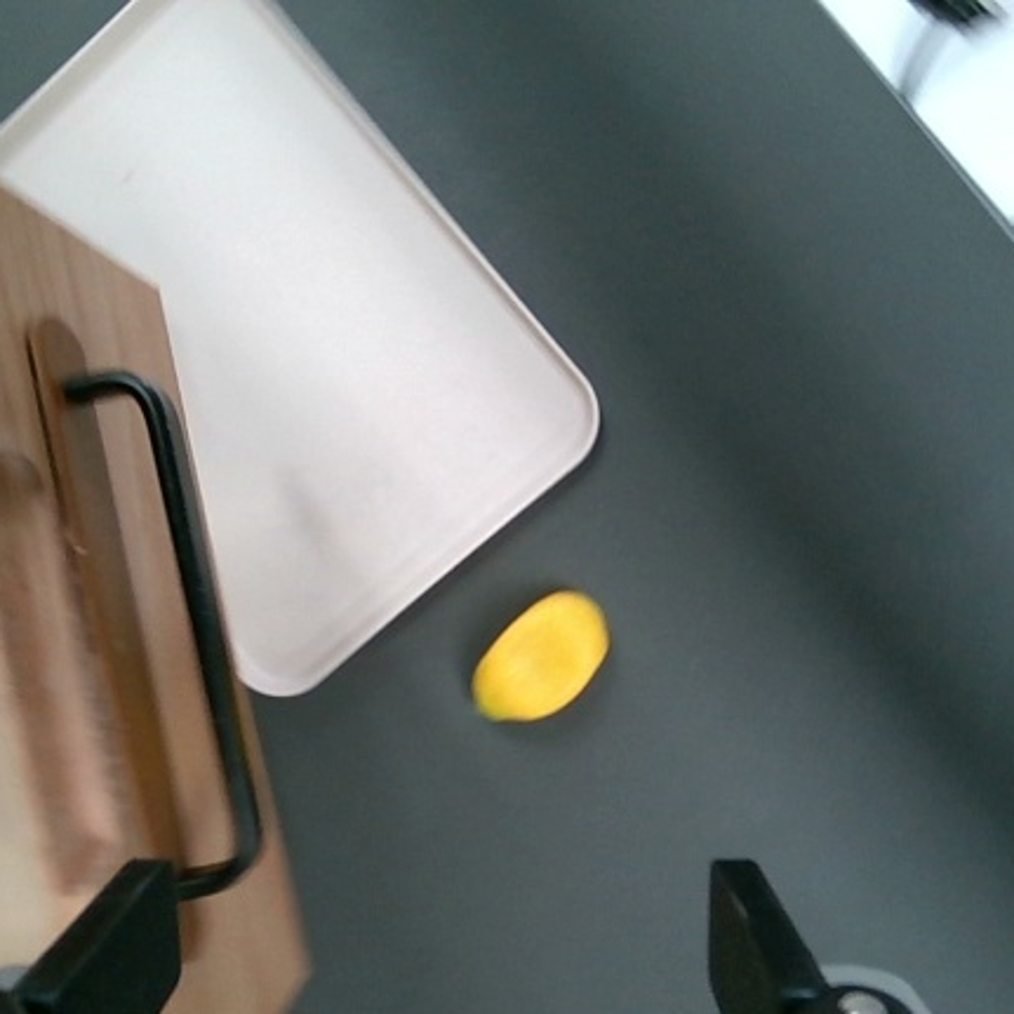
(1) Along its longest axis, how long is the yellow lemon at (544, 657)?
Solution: 8.5cm.
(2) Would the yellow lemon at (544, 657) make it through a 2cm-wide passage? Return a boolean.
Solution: False
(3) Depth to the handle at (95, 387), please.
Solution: 28.2cm.
